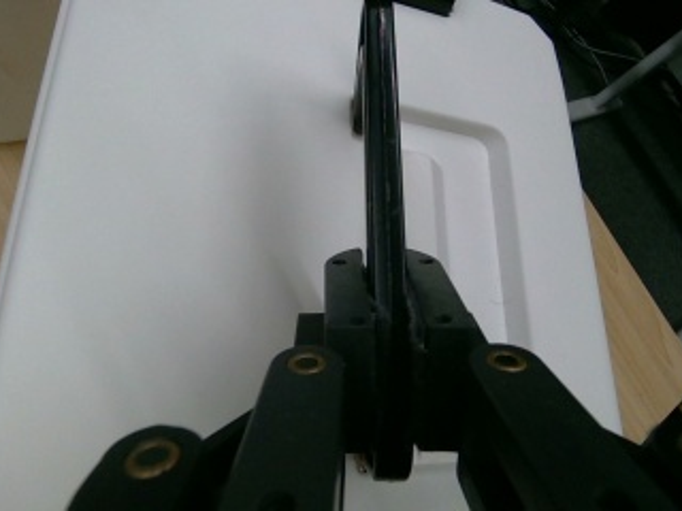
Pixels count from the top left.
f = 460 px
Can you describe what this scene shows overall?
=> A black gripper with brass-coloured rings at its joints is holding a thin, dark, glossy object edge-on. Below it is a large white surface with a recessed, rounded outline on the right. Light wood-look flooring and a dark area with cables and a grey metal leg are visible around the edges.
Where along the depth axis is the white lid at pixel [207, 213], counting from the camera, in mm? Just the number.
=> 165
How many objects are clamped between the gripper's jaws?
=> One
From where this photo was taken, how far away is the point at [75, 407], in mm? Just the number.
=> 114
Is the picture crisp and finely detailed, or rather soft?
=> Rather soft
